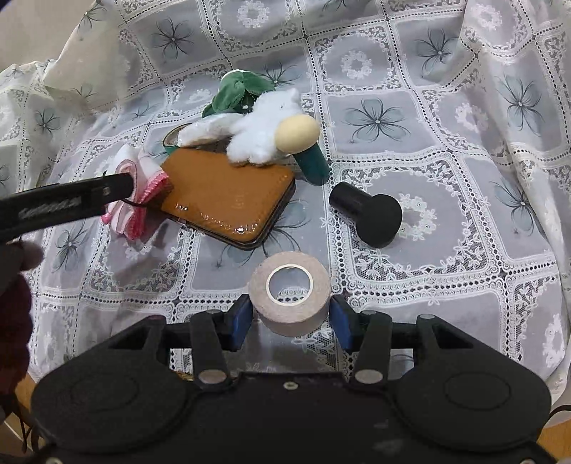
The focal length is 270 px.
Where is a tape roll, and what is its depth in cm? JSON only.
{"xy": [298, 318], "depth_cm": 11.4}
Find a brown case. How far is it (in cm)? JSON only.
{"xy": [235, 203], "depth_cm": 20.5}
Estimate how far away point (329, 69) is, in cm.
32.6
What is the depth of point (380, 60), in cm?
30.0
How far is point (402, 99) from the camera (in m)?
0.278
